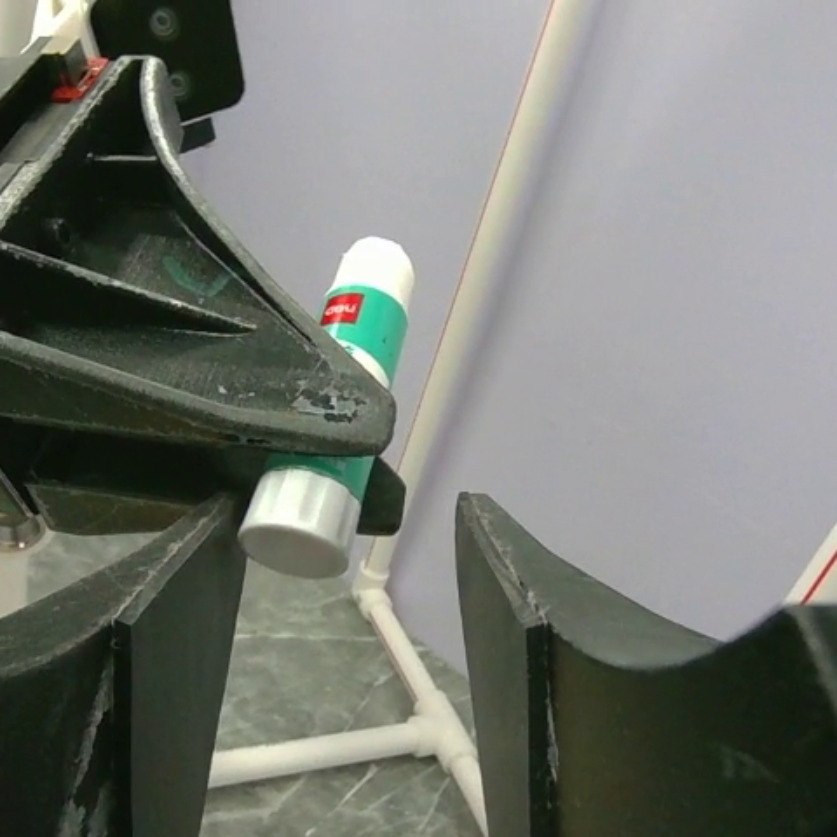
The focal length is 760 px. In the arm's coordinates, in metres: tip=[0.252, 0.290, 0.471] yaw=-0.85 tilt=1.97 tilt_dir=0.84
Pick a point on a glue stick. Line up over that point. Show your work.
Glue stick: at (302, 518)
Where the gripper would land: (350, 509)
Gap right in the picture ≈ -0.011 m
Gap up in the picture ≈ -0.020 m
Picture right, in the arm's axes = (cos(yaw), sin(yaw)) = (cos(-0.85), sin(-0.85)) = (0.660, -0.751)
Picture up, in the arm's axes = (-sin(yaw), cos(yaw)) = (0.751, 0.660)
Move = gap right × picture right + gap up × picture up = -0.011 × (0.660, -0.751) + (-0.020) × (0.751, 0.660) = (-0.022, -0.005) m
Target = tip + move = (0.252, 0.290) + (-0.022, -0.005) = (0.230, 0.285) m
Length of the move = √((-0.022)² + (-0.005)²) = 0.023 m
Already lined up (within 0.02 m)? 0.023 ≥ 0.02, so no
